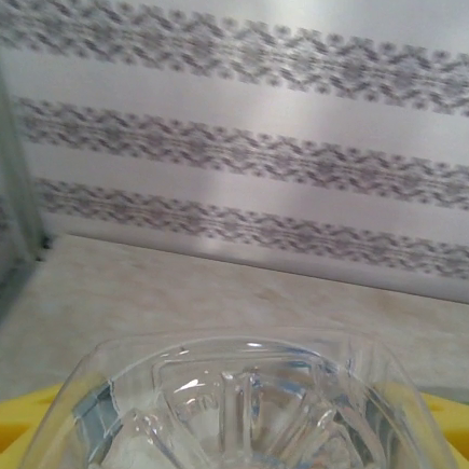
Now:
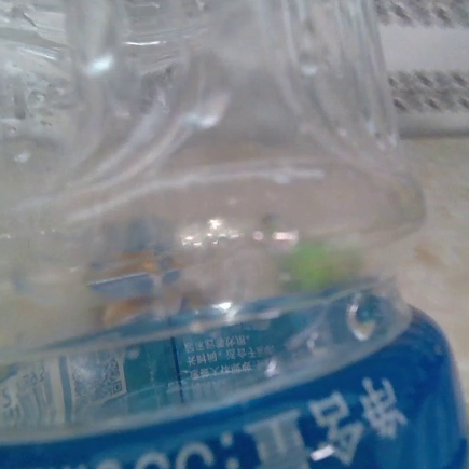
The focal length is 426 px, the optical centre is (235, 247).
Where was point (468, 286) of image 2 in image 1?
out of view
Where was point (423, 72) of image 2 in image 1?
out of view
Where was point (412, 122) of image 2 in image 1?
out of view
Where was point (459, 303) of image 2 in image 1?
out of view
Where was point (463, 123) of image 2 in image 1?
out of view
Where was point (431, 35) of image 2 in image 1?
out of view
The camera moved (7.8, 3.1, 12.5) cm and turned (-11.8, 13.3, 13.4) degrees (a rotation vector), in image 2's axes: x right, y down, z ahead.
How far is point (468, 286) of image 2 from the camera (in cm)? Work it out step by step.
Same point in image 1: out of view, so can't triangulate
Depth by eye ≈ 51.6 cm
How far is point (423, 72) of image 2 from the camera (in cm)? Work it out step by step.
Same point in image 1: out of view, so can't triangulate
Depth by eye ≈ 60.1 cm
